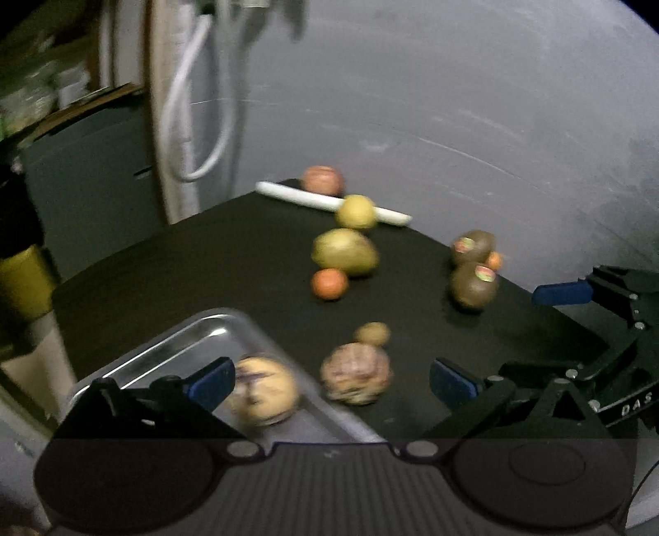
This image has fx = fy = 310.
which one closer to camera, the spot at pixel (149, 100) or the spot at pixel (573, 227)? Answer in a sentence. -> The spot at pixel (573, 227) sits closer.
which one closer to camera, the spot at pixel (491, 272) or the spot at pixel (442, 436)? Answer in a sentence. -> The spot at pixel (442, 436) sits closer.
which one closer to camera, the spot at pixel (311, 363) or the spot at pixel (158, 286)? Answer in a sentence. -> The spot at pixel (311, 363) sits closer.
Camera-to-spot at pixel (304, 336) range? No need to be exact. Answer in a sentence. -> That's 11 inches.
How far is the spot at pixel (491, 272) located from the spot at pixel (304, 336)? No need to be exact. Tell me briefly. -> roughly 9 inches
